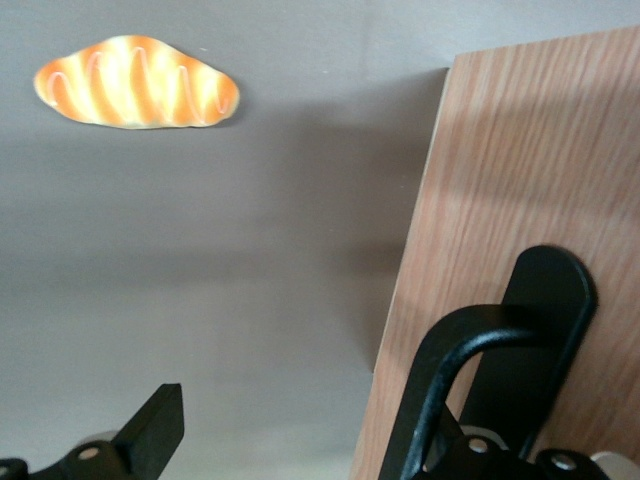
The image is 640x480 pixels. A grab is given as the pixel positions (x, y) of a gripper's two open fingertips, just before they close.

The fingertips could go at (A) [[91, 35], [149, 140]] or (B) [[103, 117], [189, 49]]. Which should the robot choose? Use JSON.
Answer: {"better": "A", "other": "finger_hits_object"}

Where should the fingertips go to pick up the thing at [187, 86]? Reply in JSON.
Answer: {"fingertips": [[136, 20], [154, 140]]}

